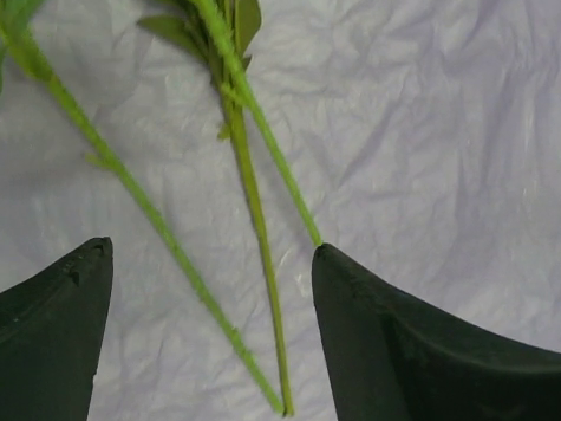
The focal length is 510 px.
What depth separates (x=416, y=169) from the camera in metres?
0.29

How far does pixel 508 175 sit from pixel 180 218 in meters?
0.19

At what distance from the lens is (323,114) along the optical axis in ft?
0.87

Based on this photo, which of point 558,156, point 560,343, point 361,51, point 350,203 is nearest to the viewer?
point 361,51

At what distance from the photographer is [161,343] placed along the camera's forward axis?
27.0 cm

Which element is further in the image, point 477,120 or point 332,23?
point 477,120

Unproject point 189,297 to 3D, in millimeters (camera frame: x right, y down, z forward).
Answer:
(-49, 46, 268)

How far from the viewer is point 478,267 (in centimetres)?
32.2

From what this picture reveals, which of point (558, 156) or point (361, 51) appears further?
point (558, 156)

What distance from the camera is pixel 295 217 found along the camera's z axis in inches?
10.85

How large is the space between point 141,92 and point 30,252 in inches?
3.72

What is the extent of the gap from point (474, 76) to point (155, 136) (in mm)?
174

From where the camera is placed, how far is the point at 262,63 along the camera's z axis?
247 millimetres

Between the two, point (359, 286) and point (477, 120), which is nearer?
point (359, 286)

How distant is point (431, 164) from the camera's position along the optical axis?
11.54 inches

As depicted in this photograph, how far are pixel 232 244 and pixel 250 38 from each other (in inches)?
4.07

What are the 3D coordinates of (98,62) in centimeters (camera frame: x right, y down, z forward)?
(-8.3, -6.8, 22.4)

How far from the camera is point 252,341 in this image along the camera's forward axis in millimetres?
288

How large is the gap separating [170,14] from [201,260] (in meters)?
0.12

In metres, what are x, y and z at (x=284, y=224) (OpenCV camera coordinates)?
(0.001, 0.007, 0.274)

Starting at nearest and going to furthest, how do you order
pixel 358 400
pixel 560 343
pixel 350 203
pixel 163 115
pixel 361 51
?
pixel 358 400 → pixel 163 115 → pixel 361 51 → pixel 350 203 → pixel 560 343

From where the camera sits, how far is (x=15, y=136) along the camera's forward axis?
0.22m

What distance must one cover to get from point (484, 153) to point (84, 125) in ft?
0.72
